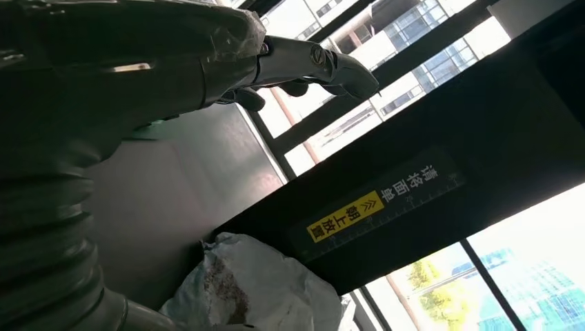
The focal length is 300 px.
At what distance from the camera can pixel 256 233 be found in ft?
1.196
